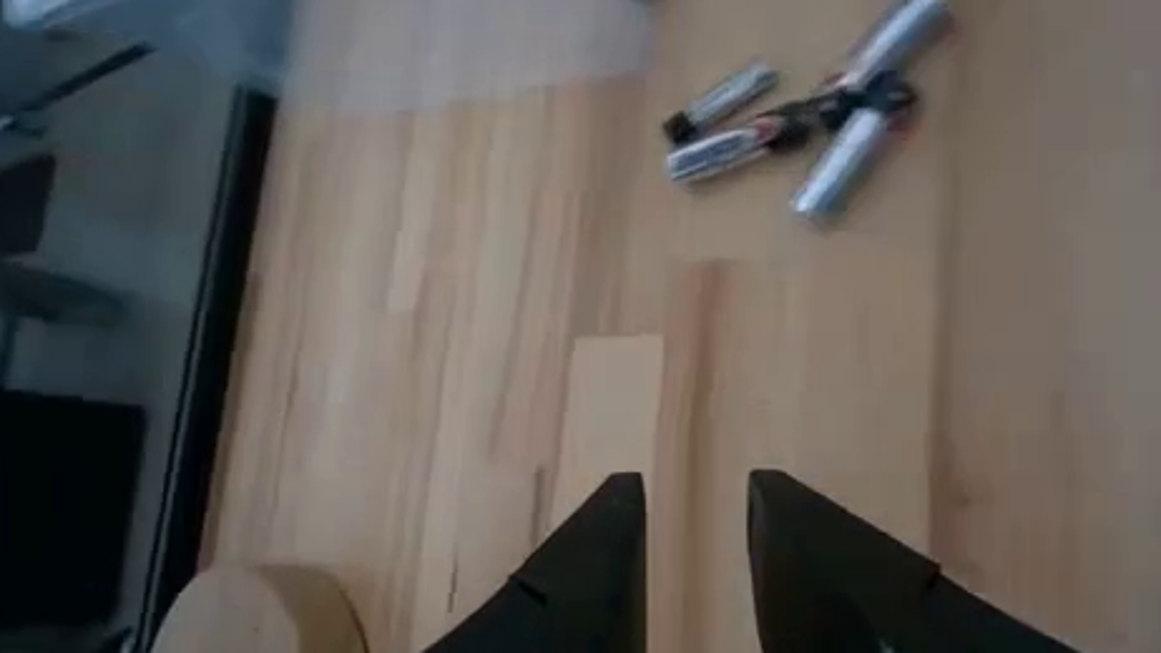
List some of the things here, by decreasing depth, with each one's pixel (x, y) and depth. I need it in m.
1. silver battery: [750, 84], 0.283 m
2. silver battery: [853, 151], 0.250 m

